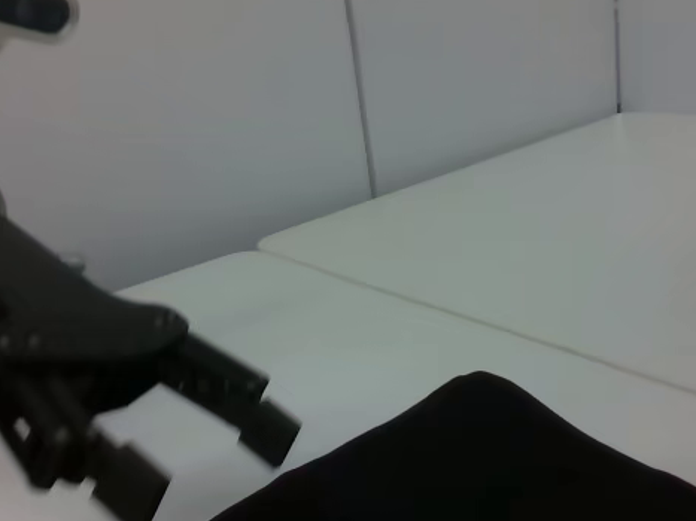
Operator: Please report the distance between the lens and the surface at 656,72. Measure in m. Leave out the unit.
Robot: 1.118
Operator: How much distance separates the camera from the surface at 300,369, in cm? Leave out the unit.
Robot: 59.5
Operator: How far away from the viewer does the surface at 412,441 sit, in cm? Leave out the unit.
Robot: 48.0
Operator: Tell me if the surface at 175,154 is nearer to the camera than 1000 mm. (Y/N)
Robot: Y
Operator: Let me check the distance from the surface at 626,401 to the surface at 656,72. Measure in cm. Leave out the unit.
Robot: 72.8
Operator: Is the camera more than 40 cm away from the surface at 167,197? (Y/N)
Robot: Y
